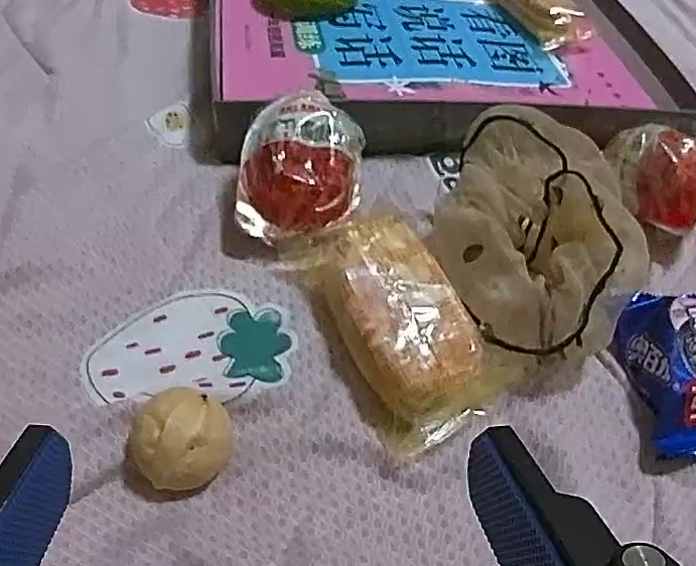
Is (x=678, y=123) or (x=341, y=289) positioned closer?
(x=341, y=289)

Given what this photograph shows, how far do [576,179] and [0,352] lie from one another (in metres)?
0.242

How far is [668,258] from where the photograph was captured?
28.2 cm

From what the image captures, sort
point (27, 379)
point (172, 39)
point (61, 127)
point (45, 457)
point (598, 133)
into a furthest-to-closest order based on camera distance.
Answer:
point (172, 39)
point (598, 133)
point (61, 127)
point (27, 379)
point (45, 457)

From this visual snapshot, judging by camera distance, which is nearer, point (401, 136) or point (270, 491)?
point (270, 491)

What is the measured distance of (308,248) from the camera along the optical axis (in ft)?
0.853

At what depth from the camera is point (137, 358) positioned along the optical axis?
0.733 ft

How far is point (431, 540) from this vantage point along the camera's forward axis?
0.190m

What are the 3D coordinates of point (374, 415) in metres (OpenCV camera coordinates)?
(0.010, 0.047, 0.220)

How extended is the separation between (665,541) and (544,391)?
0.076 m

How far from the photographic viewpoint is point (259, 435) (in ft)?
0.689

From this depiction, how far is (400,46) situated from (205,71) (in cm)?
12.8

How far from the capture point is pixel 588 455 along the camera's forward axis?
0.694 ft

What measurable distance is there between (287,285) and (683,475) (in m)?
0.177

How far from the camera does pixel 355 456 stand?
0.209 metres

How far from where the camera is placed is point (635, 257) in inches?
9.01

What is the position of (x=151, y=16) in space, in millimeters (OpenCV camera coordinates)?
(-133, -186, 390)
